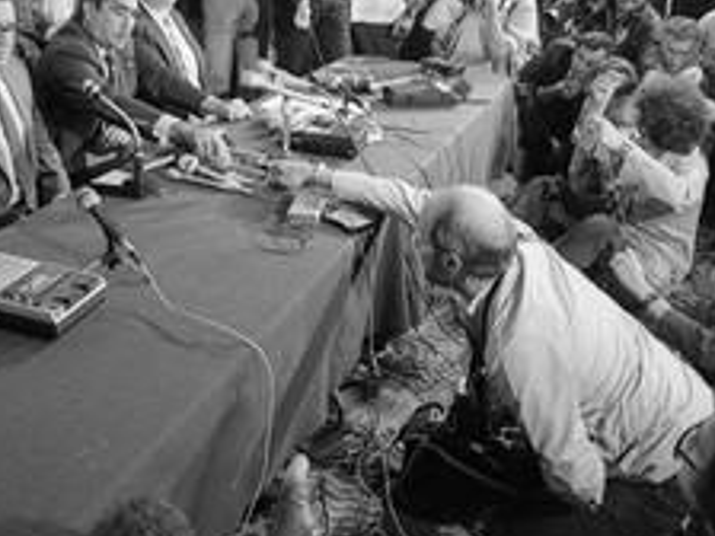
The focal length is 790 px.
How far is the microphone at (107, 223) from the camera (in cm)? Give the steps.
Edge pixels: (89, 186), (123, 265)
Real size across the view ≈ 22.2 cm
Size in pixels = √((123 - 89)² + (265 - 186)²) = 86 px
Distance from the camera = focal length · real size / size in pixels = 790 · 22.2 / 86 = 203.9 cm
